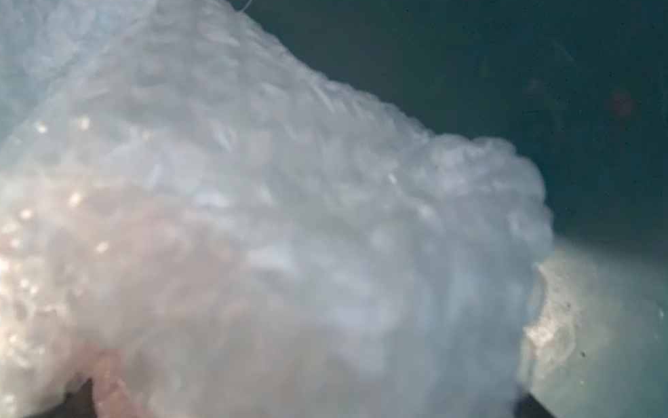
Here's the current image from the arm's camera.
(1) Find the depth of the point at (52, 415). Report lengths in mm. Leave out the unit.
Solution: 79
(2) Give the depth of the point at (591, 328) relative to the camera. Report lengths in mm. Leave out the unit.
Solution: 139
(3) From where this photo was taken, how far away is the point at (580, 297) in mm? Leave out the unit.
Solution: 137
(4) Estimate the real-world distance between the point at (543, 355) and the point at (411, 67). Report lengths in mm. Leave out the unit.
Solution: 85
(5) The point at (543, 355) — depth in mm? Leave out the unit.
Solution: 145
